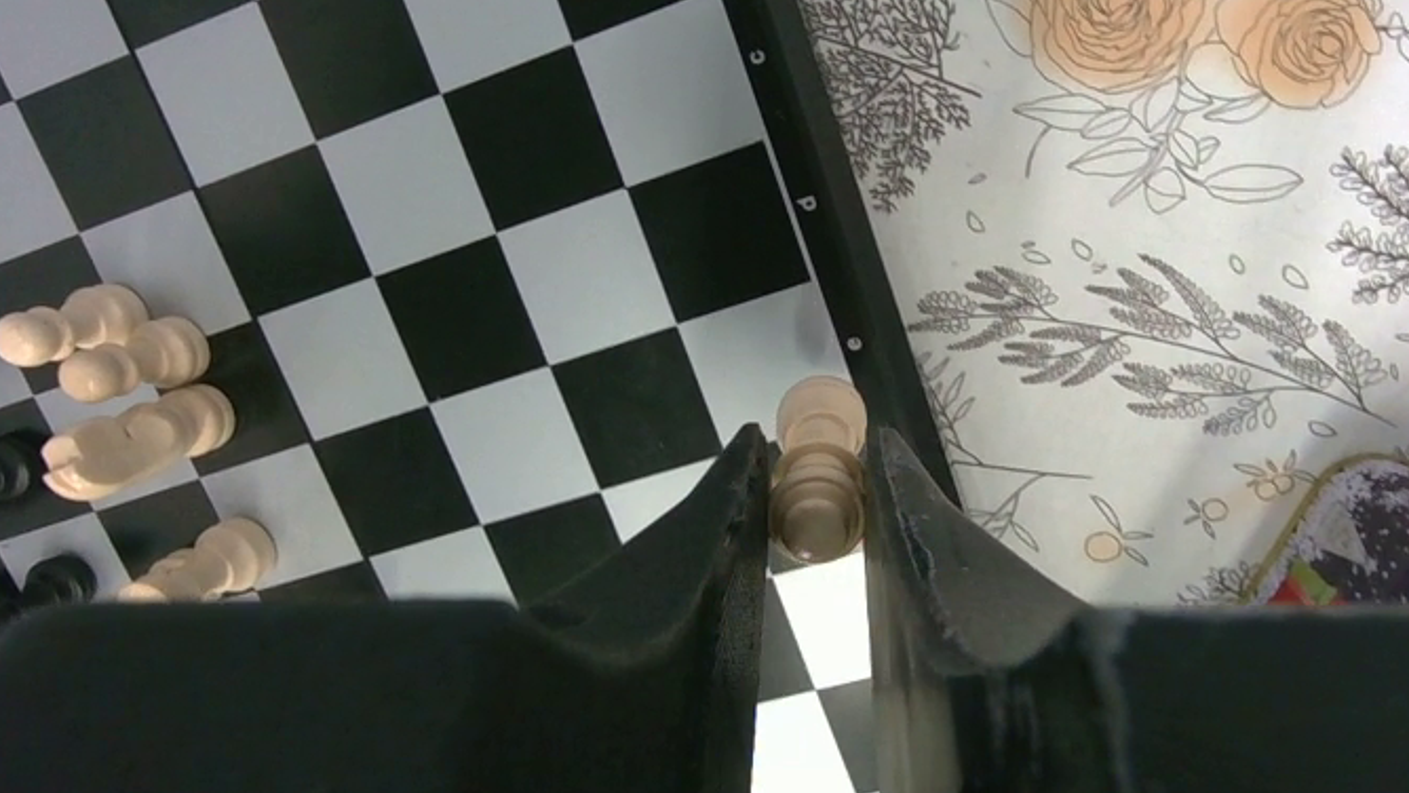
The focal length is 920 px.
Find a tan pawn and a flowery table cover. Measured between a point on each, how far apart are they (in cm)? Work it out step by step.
Tan pawn: at (110, 450), depth ≈ 18.6 cm
Flowery table cover: at (1266, 70), depth ≈ 19.4 cm
Offset across the image ≈ 25.5 cm
Depth offset = 19.4 - 18.6 = 0.8 cm
Distance = √(offset across the image² + depth offset²) = √(25.5² + 0.8²) = 25.5 cm
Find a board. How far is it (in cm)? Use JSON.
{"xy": [334, 85], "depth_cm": 19.6}
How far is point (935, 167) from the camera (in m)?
0.205
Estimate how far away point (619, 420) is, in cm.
20.8
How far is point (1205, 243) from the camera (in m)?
0.203
